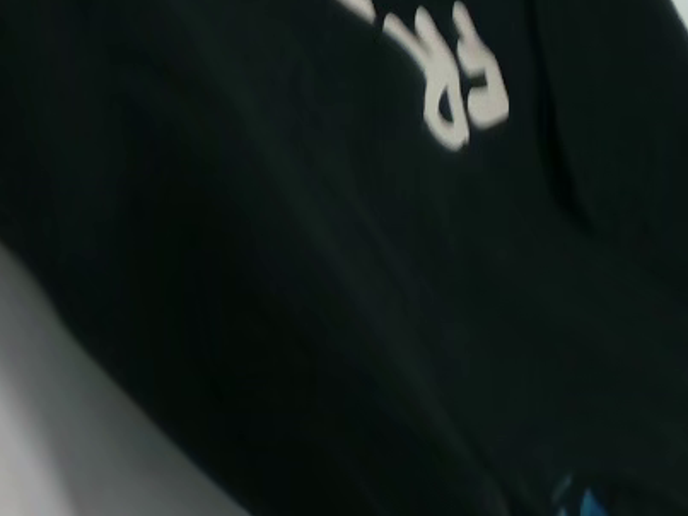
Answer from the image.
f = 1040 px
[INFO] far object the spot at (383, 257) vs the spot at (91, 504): the spot at (383, 257)
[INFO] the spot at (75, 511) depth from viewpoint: 20.4 cm
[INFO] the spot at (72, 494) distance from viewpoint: 20.4 cm
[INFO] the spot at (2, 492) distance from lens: 19.2 cm
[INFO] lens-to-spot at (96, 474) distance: 21.0 cm
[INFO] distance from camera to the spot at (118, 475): 21.4 cm
